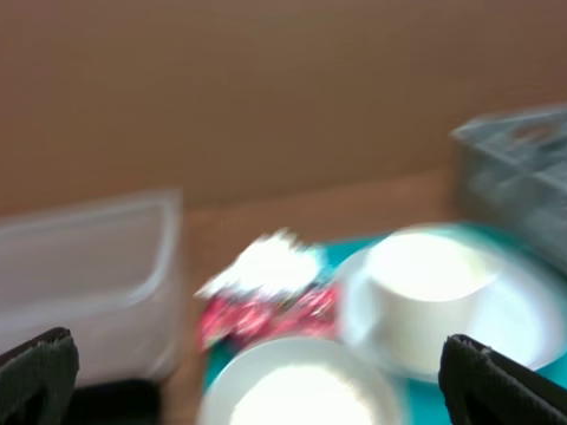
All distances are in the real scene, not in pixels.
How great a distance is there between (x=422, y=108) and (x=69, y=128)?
54.8 cm

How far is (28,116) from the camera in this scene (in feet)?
1.856

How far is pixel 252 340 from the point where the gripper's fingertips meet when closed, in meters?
0.217

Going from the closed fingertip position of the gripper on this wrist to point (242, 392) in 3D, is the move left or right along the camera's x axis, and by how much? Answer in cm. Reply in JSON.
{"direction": "left", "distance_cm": 2.2}

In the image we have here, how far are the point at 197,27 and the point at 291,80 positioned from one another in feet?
0.494

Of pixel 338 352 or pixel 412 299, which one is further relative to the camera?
pixel 338 352

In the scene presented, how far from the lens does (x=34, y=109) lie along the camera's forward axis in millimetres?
562

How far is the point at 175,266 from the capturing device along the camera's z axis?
0.347 m

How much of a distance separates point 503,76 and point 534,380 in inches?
25.15

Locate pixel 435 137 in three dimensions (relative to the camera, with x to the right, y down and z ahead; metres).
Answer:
(0.240, -0.119, 0.624)

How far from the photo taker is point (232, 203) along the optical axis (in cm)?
62.1

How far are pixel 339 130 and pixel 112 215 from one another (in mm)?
360

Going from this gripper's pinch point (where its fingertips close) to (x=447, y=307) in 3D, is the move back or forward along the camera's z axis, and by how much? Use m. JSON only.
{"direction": "forward", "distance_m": 0.150}

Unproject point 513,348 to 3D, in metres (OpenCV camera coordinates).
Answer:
(0.174, 0.104, 0.300)

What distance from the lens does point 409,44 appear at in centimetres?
56.0

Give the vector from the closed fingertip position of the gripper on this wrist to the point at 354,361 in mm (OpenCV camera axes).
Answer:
(56, 69, 171)

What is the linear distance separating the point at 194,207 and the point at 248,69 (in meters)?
0.233

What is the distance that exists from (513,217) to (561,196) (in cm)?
6.6

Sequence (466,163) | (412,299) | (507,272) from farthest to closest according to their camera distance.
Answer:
(466,163) → (507,272) → (412,299)

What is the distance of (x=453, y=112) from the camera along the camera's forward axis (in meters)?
0.609

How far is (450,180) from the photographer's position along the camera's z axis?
592 mm

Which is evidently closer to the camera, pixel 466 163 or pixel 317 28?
pixel 466 163

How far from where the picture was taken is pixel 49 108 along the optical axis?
1.844ft

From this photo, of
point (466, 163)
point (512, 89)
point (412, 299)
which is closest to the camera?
point (412, 299)

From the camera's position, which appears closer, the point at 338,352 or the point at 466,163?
the point at 338,352

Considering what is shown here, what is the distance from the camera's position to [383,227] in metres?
0.495

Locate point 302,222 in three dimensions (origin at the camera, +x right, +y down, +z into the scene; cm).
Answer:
(2.6, 1.4, 53.3)
